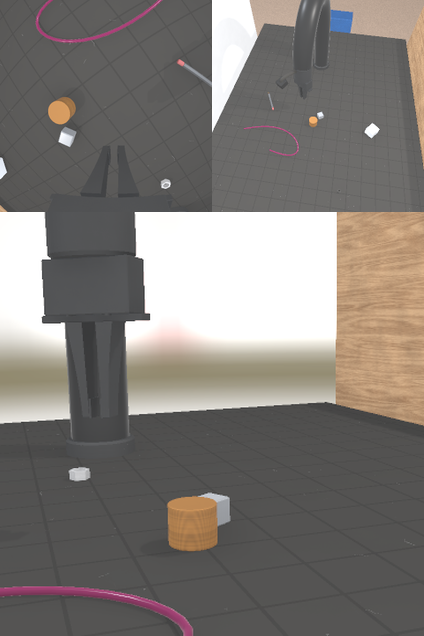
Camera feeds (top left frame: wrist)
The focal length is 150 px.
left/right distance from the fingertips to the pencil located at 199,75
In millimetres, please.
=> 140 millimeters to the right or so.
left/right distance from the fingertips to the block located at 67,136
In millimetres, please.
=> 83 millimeters to the left or so.
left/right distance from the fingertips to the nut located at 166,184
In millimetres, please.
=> 107 millimeters to the right or so.
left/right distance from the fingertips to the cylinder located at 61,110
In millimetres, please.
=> 82 millimeters to the left or so.
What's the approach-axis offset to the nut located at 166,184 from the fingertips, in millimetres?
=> About 87 millimeters, forward only.
